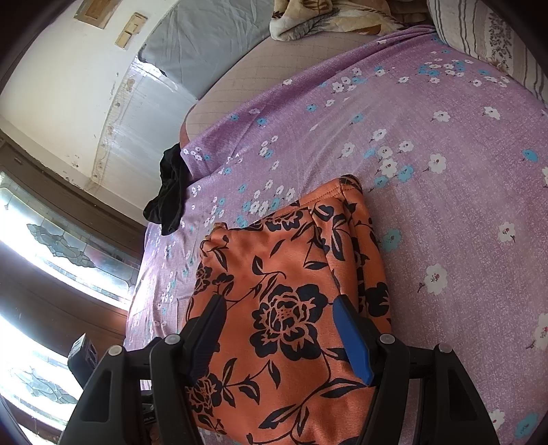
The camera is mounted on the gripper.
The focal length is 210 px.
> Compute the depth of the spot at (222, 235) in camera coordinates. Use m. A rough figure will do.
0.27
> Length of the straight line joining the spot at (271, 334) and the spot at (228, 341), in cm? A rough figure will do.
4
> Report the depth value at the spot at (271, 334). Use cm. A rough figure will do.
16
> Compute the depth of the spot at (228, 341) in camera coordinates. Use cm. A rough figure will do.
17
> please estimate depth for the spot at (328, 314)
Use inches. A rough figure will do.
5
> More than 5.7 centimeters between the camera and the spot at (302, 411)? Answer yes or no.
Yes.
